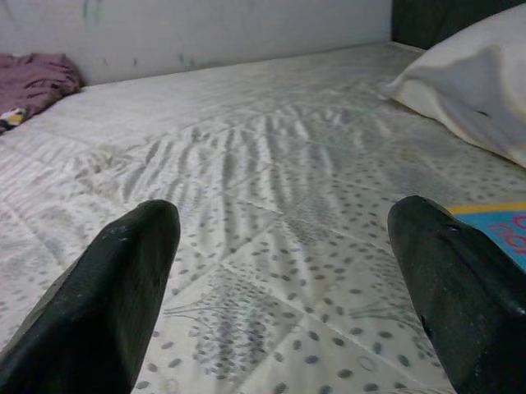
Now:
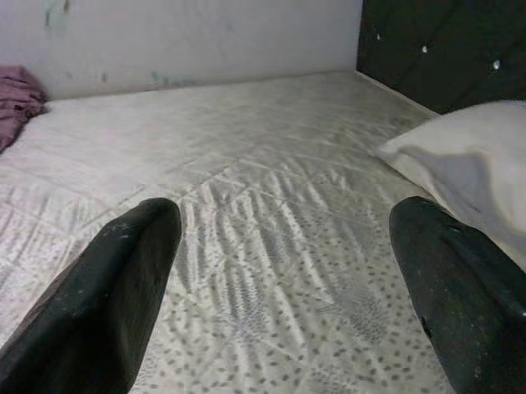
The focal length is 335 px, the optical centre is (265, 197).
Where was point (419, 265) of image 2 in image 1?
on the gripper
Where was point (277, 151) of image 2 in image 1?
[276, 101]
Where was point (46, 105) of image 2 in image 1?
[83, 88]
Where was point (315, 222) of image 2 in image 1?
[289, 148]
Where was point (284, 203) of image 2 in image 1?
[263, 136]
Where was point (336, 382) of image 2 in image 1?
[244, 278]
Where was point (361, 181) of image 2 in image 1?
[358, 117]
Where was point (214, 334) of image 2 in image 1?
hidden
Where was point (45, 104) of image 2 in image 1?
[82, 87]
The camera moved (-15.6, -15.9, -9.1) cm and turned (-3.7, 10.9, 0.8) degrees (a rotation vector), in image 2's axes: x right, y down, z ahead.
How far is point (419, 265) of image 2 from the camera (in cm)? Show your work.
In image 1: it moves with the camera, so can't triangulate
Estimated depth ≈ 8.6 cm
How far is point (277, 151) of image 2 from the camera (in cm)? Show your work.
In image 1: (276, 101)
Lens distortion: small
With the camera's turn undone = (276, 101) rotated by (3.7, -10.9, -0.8) degrees = (210, 76)
Parallax in y = 76 - 151 = -75 px
Pixels from centre = 76 - 197 = -121 px
Depth = (focal length × move down - pixels from centre × move ahead) / parallax = (335 × (-15.9) - (-121) × (-9.1)) / (-75) = (-5326.5 - 1101.1) / (-75) = -6427.6 / (-75) = 85.7 cm
